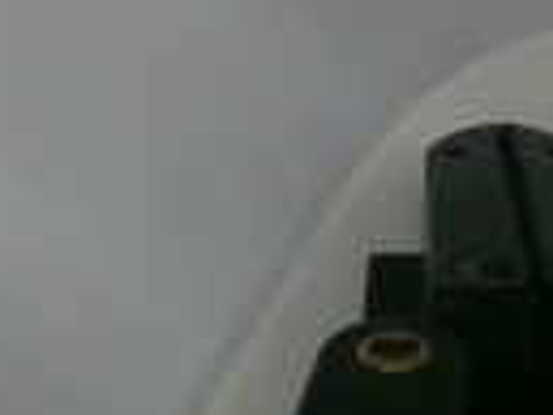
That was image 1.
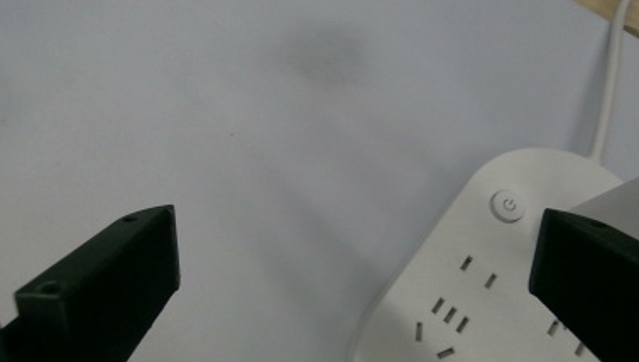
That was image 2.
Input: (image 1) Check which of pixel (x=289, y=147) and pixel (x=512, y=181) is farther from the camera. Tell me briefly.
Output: The more distant is pixel (x=289, y=147).
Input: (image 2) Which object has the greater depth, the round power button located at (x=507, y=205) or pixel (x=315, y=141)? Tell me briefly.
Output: Pixel (x=315, y=141) is further.
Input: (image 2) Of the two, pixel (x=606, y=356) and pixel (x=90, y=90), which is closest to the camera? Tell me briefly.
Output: That would be pixel (x=606, y=356).
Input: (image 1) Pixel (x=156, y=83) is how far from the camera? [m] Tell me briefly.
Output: It's roughly 0.144 m from the lens.
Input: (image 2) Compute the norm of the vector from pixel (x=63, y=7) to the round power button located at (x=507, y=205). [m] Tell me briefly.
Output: Around 0.324 m.
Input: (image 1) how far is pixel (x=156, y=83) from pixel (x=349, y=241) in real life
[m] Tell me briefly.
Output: I get 0.038 m.
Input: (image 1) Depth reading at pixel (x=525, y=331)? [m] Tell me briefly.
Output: That's 0.075 m.
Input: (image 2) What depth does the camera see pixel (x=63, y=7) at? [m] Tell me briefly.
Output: Roughly 0.267 m from the viewpoint.
